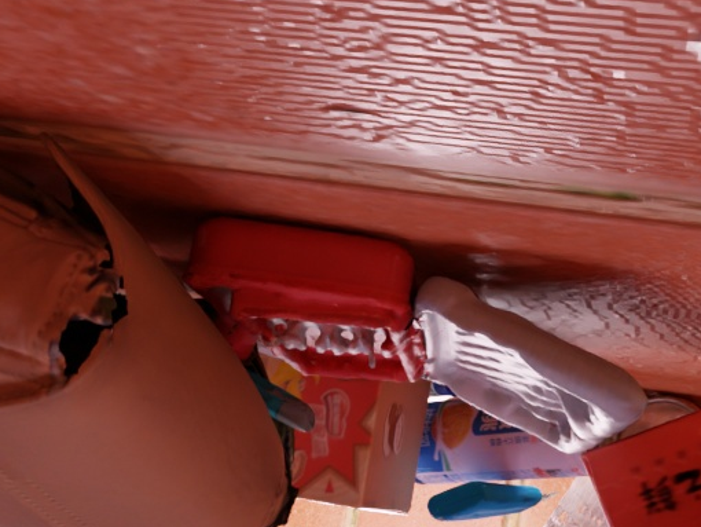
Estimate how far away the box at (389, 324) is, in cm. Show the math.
Edges: (189, 260), (646, 398)
Physical size parallel to the image plane ≈ 18.1 cm
Size in pixels = √((646 − 189)² + (398 − 260)²) = 477 px
Focal length ≈ 1260 px
Distance from the camera = focal length × physical size / size in pixels = 1260 × 18.1 / 477 = 47.8 cm
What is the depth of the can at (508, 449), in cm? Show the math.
Edges: (415, 471), (582, 465)
Physical size parallel to the image plane ≈ 10.3 cm
Size in pixels = √((582 − 415)² + (471 − 465)²) = 167 px
Distance from the camera = focal length × physical size / size in pixels = 1260 × 10.3 / 167 = 77.7 cm
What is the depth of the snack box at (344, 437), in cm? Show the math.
Edges: (262, 361), (429, 389)
Physical size parallel to the image plane ≈ 10.2 cm
Size in pixels = √((429 − 262)² + (389 − 361)²) = 169 px
Distance from the camera = focal length × physical size / size in pixels = 1260 × 10.2 / 169 = 76.0 cm
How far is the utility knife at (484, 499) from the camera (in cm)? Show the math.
Edges: (427, 507), (541, 492)
Physical size parallel to the image plane ≈ 7.3 cm
Size in pixels = √((541 − 427)² + (507 − 492)²) = 115 px
Distance from the camera = focal length × physical size / size in pixels = 1260 × 7.3 / 115 = 80.0 cm
